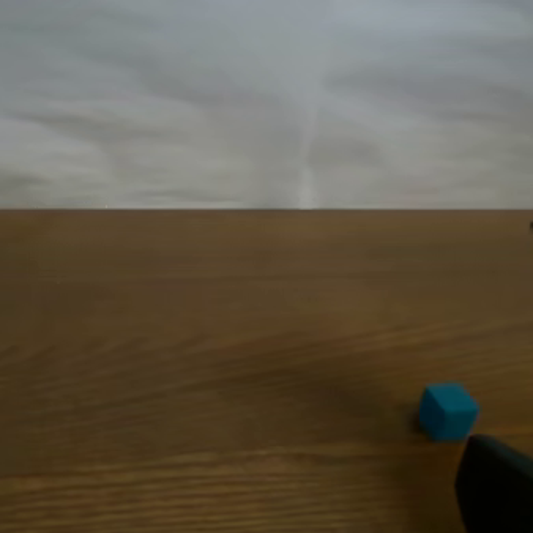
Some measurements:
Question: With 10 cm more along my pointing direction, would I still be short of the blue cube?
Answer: yes

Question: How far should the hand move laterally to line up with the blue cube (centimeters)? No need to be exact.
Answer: right by 14 cm

